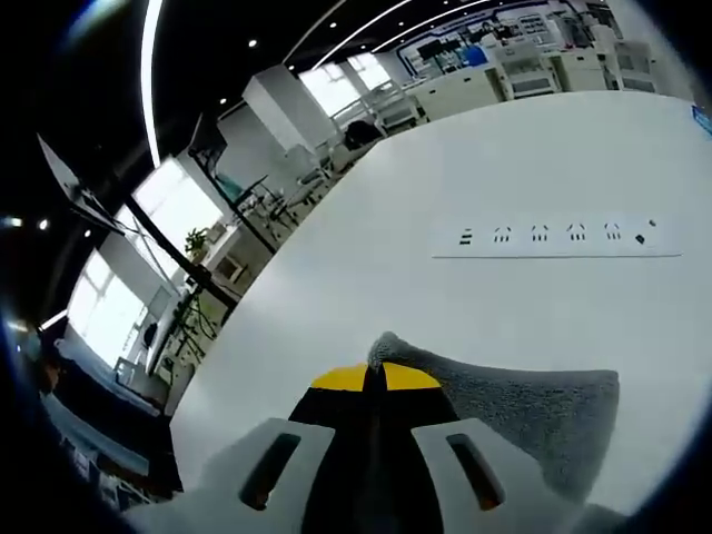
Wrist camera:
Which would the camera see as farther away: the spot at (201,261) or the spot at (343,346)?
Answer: spot at (201,261)
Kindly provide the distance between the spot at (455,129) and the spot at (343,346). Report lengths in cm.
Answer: 58
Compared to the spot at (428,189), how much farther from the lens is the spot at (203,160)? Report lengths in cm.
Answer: 104
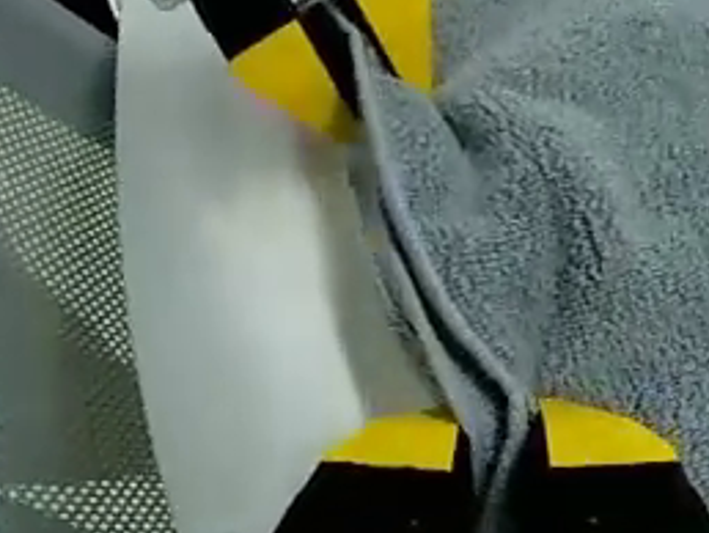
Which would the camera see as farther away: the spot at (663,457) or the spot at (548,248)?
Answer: spot at (548,248)
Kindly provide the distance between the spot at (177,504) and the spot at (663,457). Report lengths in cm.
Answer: 12
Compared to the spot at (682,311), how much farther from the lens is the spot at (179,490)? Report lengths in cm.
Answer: 3
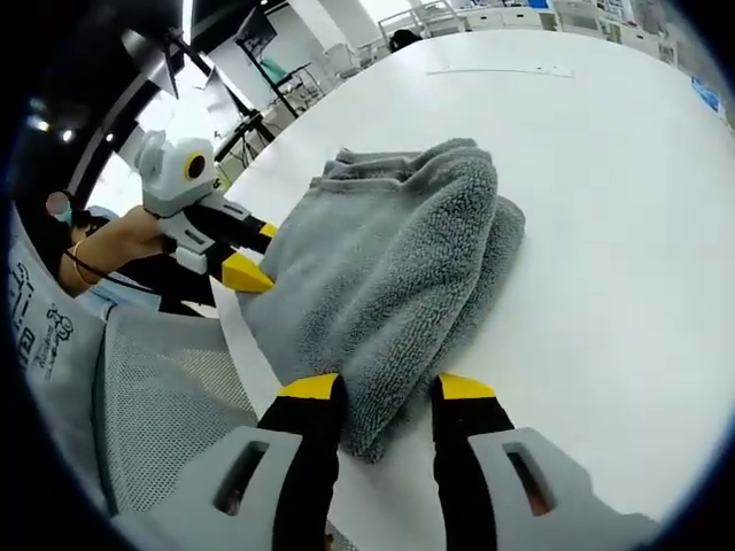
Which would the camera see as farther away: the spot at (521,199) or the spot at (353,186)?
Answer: spot at (353,186)
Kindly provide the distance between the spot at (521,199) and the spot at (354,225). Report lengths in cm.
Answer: 12
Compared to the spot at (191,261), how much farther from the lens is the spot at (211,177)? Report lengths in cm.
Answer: 3
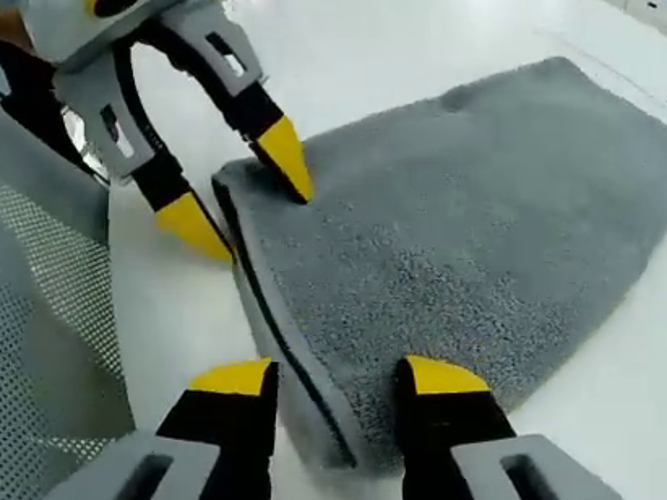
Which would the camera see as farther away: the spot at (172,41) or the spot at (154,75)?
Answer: spot at (154,75)
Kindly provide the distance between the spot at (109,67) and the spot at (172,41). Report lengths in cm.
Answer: 3
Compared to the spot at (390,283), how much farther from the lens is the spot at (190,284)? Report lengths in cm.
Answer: 3
